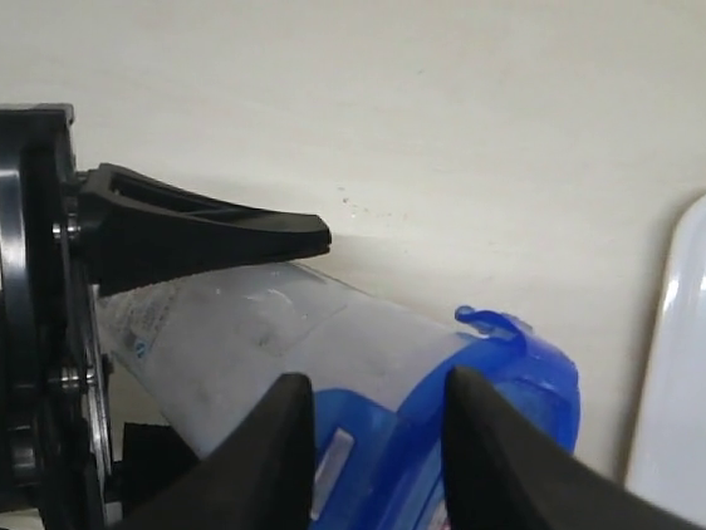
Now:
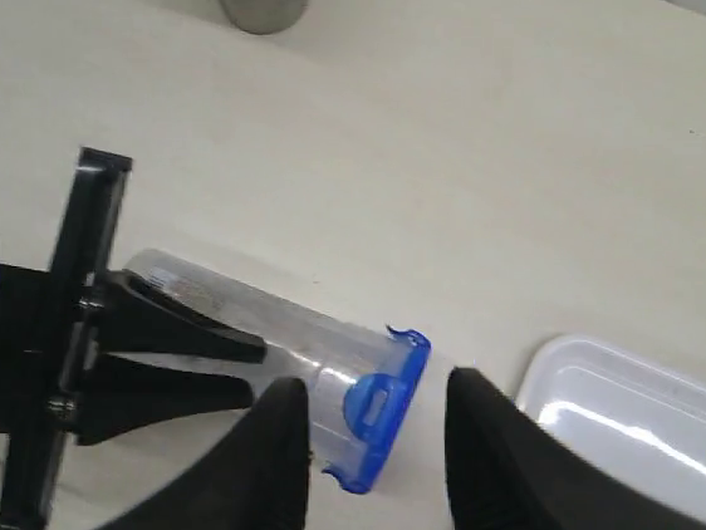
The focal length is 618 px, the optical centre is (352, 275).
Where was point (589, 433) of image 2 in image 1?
out of view
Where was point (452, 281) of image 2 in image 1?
[586, 117]
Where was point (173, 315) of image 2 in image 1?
moved
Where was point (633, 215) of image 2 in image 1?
out of view
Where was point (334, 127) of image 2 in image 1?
out of view
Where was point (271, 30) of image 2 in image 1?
out of view
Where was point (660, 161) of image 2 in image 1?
out of view
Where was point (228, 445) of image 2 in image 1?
on the gripper
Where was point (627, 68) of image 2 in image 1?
out of view
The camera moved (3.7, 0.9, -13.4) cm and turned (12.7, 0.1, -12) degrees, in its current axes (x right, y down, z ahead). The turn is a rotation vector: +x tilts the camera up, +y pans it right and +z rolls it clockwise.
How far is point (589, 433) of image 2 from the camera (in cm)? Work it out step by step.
Same point in image 1: out of view, so can't triangulate
Depth ≈ 37.8 cm
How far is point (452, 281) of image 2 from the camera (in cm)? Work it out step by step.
Same point in image 1: (586, 117)
Lens distortion: small
Without the rotation = (586, 117) rotated by (-12.7, -0.1, 12) degrees = (593, 307)
Disparity in x = 593 - 452 = 141 px
Pixels from centre = 593 - 352 = 241 px
Depth = (focal length * move right - pixels from centre * move ahead) / disparity = (618 * 3.7 - 241 * (-13.4)) / 141 = (2286.6 - (-3229.4)) / 141 = 5516 / 141 = 39.1 cm
